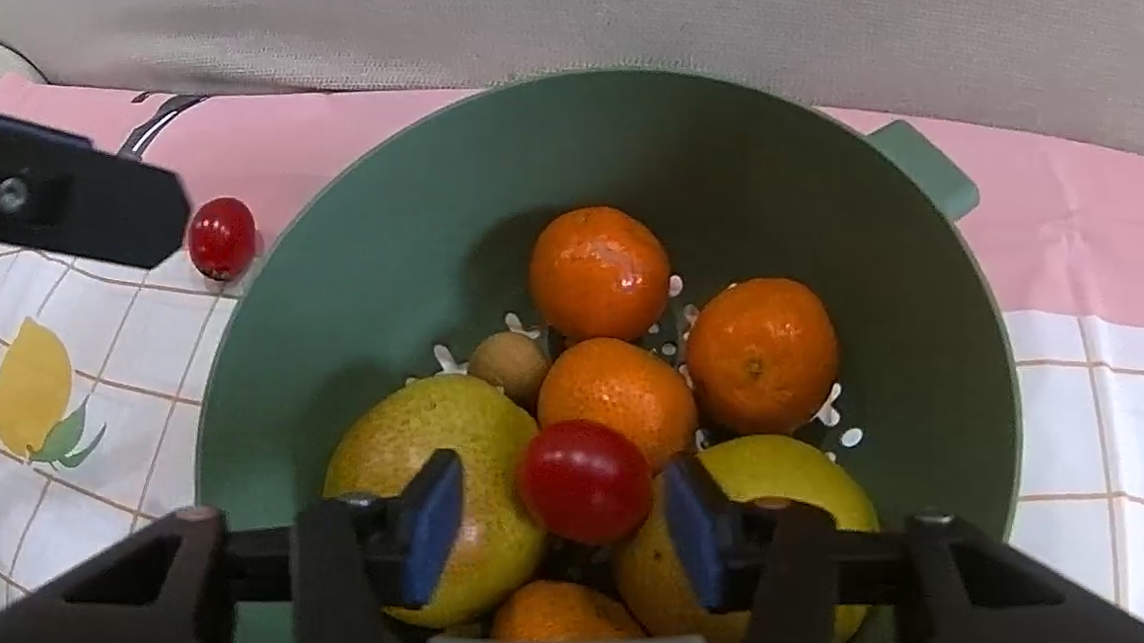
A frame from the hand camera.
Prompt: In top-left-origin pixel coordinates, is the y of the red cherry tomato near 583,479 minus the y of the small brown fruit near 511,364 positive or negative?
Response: positive

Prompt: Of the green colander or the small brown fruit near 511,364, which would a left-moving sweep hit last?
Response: the small brown fruit

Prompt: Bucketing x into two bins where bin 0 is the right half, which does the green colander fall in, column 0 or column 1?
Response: column 0

